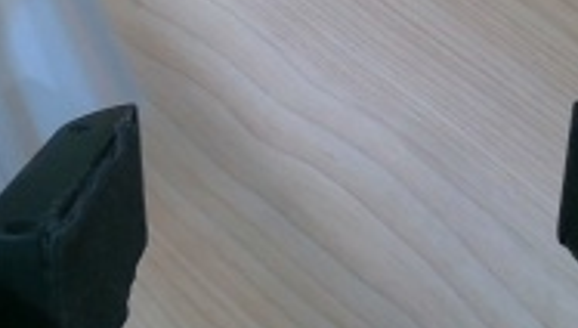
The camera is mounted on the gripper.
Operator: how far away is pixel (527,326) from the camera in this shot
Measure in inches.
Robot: about 7.8 in
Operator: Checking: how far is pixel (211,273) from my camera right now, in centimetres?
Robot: about 20.2 cm
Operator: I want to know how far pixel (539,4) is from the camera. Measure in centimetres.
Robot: about 24.3 cm
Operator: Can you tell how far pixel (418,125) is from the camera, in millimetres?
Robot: about 223 mm
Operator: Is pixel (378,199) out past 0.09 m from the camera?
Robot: yep
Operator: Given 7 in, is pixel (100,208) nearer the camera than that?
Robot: yep
